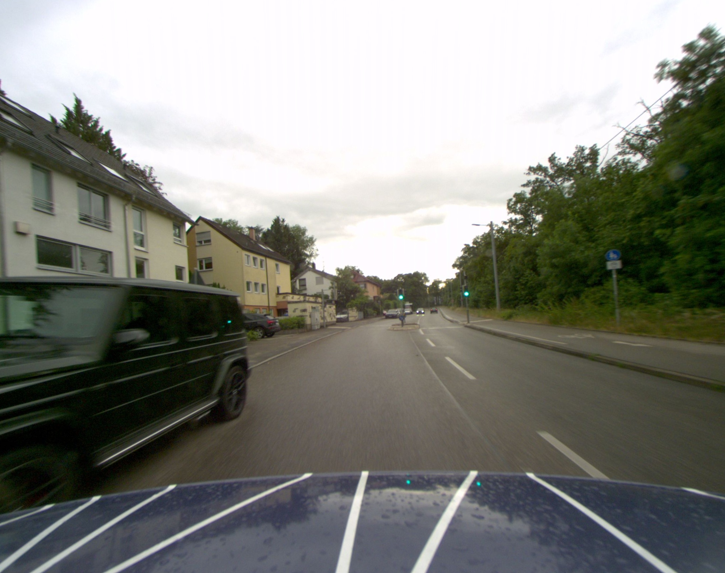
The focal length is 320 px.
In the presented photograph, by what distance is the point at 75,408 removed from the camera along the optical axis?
2348mm

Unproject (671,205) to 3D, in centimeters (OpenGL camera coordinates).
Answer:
(1428, 370, -1501)

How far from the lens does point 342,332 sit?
76.9ft

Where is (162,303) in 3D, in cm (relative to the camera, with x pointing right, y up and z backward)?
(-217, -20, -351)

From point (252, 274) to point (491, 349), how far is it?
86.2ft

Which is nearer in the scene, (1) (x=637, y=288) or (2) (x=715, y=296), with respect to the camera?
(2) (x=715, y=296)

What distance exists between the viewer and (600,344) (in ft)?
32.9

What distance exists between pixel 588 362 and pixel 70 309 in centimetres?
984

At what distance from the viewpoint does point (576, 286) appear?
1728cm

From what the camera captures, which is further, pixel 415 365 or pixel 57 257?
pixel 57 257

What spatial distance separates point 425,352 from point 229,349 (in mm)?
8103

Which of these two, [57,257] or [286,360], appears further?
[57,257]

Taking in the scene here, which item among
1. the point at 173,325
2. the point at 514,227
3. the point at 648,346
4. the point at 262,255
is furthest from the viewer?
the point at 514,227

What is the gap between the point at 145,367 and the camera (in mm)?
3132

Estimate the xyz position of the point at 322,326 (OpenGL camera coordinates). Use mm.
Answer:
(-3589, -3680, -28729)

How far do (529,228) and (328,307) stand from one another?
3336 cm

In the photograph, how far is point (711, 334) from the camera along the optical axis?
8.42 metres

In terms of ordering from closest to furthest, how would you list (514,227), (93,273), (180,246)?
1. (93,273)
2. (180,246)
3. (514,227)

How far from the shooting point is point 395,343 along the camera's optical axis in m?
14.9

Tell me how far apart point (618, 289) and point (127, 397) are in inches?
730

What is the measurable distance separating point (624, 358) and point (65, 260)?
933 inches

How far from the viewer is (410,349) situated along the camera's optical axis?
1250cm

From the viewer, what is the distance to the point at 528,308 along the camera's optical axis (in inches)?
915
